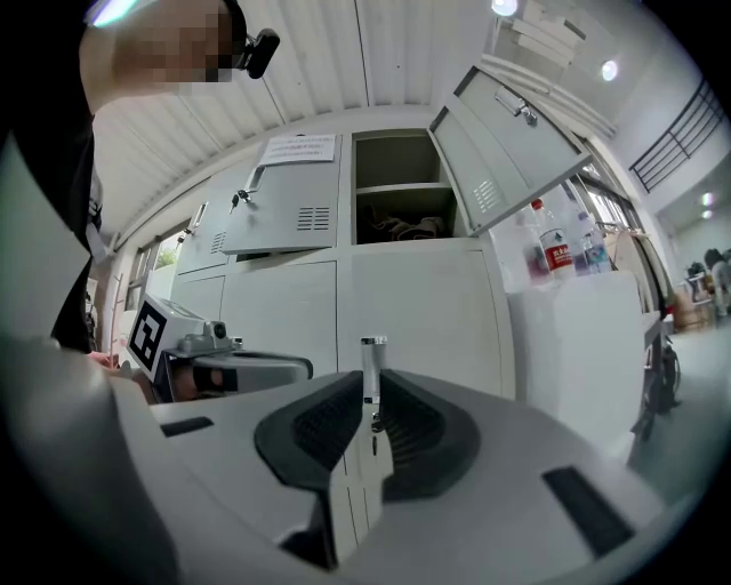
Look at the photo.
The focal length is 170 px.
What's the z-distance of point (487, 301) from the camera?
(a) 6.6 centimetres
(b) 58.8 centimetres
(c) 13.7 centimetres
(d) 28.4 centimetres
d
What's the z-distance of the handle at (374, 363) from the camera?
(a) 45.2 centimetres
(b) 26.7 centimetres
b
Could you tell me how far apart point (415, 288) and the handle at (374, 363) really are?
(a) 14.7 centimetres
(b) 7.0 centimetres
a
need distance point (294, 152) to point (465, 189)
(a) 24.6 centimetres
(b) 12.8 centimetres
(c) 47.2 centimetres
c
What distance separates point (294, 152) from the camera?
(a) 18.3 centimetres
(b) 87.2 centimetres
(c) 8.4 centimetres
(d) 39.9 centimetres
d
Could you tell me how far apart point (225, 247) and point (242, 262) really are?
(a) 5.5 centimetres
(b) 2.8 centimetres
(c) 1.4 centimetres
a
